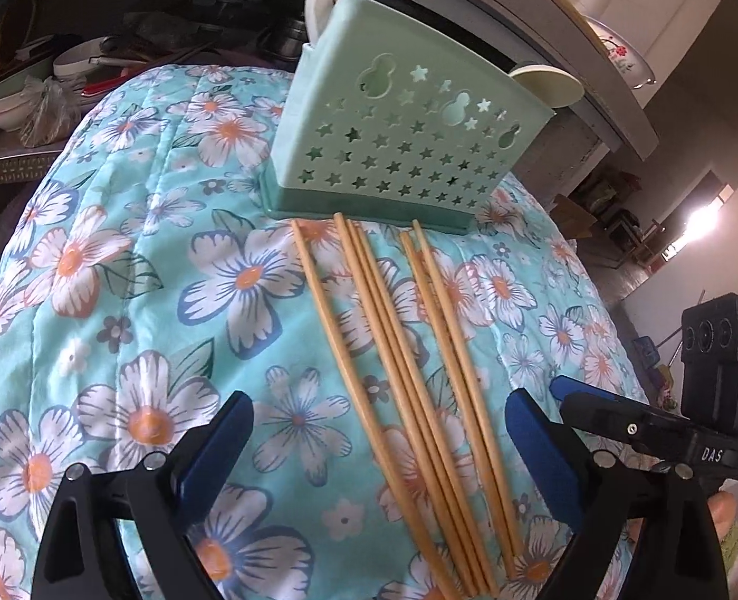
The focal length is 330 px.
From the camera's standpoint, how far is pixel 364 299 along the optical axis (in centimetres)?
18.3

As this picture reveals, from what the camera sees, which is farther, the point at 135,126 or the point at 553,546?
the point at 135,126

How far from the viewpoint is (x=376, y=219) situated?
0.236 metres

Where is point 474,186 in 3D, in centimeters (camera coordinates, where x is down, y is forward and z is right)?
(-9.4, 24.6, 8.6)

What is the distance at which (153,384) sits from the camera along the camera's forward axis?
0.110 m

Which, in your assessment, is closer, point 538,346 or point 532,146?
point 538,346

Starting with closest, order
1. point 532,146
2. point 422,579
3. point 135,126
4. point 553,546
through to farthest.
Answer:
point 422,579, point 553,546, point 135,126, point 532,146

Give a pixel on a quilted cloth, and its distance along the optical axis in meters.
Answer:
(131, 297), 0.123 meters

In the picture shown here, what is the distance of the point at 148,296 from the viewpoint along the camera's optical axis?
0.127 metres

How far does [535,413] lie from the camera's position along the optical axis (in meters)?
0.094

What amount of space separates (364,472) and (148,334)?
0.372ft

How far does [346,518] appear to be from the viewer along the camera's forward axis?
110 millimetres

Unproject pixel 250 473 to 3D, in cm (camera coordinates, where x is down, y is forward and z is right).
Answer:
(6.8, 10.8, -4.7)

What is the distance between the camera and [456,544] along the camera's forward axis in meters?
0.119

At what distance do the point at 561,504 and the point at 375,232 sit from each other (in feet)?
0.644

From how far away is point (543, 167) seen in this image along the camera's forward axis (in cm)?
53.6

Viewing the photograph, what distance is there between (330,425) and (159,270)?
11.0 cm

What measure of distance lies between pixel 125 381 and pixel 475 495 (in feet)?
0.580

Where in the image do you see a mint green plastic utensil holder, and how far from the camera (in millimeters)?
[405, 144], 191 millimeters
